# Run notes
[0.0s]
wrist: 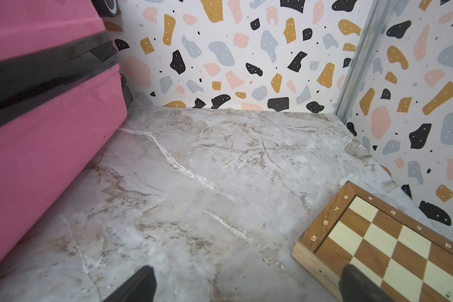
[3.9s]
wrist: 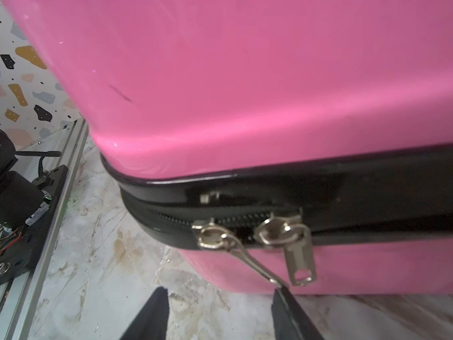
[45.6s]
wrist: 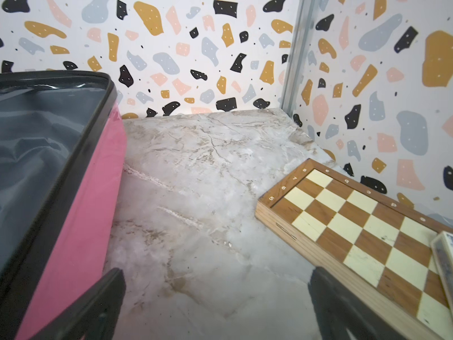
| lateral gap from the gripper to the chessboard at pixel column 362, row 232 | Right by 14.3 cm |
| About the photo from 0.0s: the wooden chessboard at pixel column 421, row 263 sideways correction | Right by 15.8 cm |
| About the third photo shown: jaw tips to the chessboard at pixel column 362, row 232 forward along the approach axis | 8.2 cm |
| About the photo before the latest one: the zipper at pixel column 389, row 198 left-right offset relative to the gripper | Right by 4.8 cm |
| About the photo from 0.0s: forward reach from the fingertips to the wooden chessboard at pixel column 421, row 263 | 5.9 cm |
